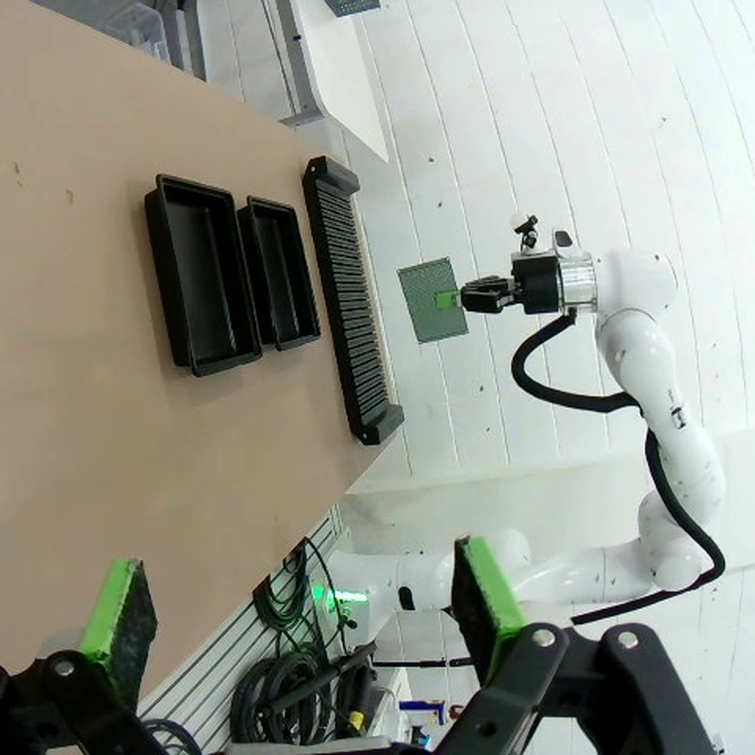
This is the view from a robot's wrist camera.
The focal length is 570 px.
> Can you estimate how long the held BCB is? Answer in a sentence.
It's about 11.5 cm long.
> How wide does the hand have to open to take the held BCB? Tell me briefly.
7.4 cm
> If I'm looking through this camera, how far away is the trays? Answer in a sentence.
I'd estimate 57.9 cm.
